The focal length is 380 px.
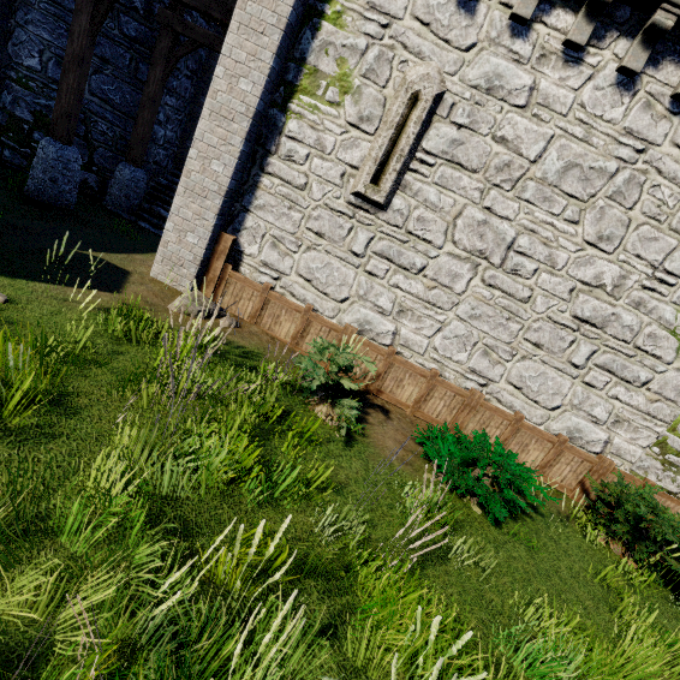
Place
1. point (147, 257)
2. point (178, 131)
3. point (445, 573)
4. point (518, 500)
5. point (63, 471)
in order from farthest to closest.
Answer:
point (178, 131)
point (147, 257)
point (518, 500)
point (445, 573)
point (63, 471)

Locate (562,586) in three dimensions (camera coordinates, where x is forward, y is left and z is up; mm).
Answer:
(5474, -3134, -3479)

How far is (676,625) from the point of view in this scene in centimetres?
595

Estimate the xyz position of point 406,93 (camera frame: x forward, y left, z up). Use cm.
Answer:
(700, -120, 447)

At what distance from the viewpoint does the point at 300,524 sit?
14.0 feet

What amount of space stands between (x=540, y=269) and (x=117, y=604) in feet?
26.2

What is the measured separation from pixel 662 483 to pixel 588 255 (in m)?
5.16

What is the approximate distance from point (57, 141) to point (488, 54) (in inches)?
369

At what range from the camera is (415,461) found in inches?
264

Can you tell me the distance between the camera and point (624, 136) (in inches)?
269

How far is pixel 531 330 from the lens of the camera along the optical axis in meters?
7.87

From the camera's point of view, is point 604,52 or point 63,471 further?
point 604,52

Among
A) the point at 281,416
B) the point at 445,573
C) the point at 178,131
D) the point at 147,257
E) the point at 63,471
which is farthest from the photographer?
the point at 178,131

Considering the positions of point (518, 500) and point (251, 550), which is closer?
point (251, 550)

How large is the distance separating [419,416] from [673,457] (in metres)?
5.20

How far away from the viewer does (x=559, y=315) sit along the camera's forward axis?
7.72 metres

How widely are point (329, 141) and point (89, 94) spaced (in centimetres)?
819

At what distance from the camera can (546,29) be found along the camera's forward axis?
660cm

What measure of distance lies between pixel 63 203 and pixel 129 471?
869cm

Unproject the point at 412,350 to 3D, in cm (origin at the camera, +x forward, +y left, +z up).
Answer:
(831, -156, -22)

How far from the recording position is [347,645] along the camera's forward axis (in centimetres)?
331

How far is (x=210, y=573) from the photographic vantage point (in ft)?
10.8

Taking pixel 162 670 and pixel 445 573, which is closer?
pixel 162 670
